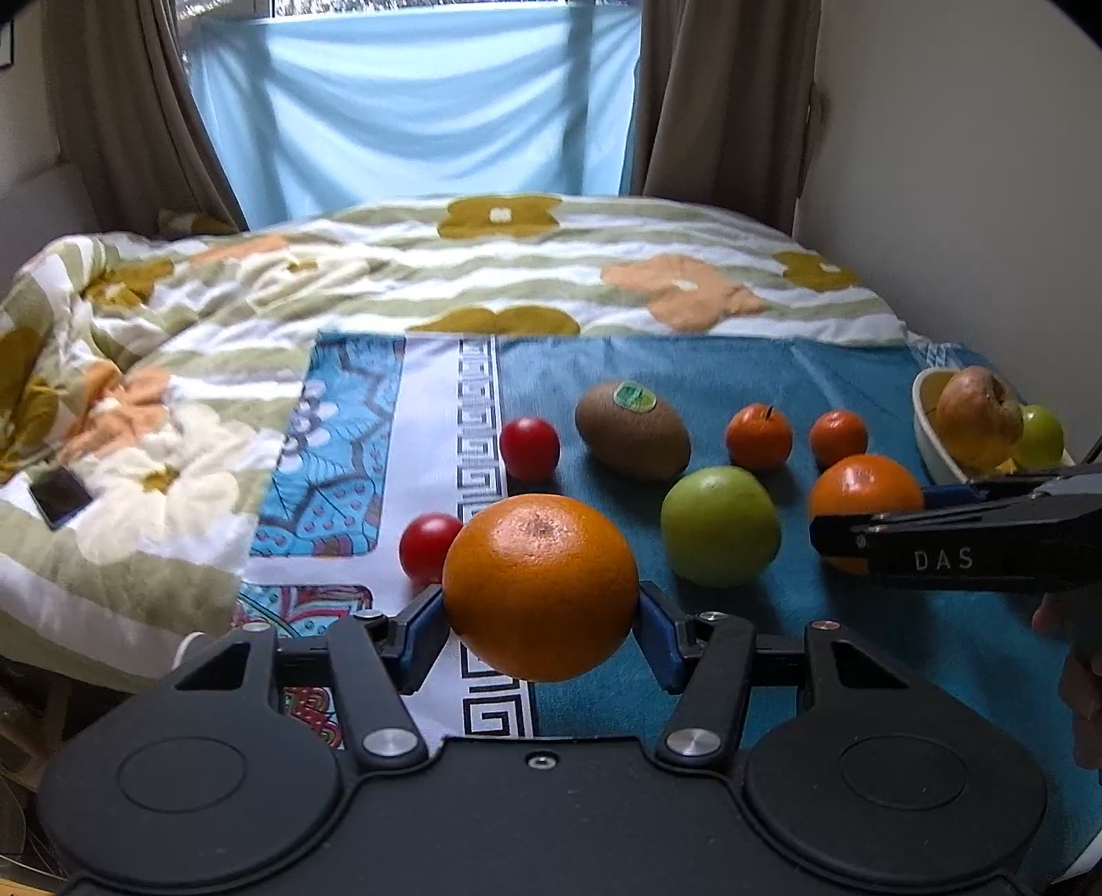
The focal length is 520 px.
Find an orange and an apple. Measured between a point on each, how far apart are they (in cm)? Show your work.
Orange: at (541, 579), depth ≈ 12.3 cm
Apple: at (721, 527), depth ≈ 19.5 cm
Offset across the image ≈ 7.1 cm
Depth offset = 19.5 - 12.3 = 7.2 cm
Distance = sqrt(offset across the image^2 + depth offset^2) = sqrt(7.1^2 + 7.2^2) = 10.1 cm
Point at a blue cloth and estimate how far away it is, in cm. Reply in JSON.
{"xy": [327, 113], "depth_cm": 111.0}
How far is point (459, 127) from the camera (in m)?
1.232
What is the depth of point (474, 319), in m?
0.733
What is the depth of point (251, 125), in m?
1.061
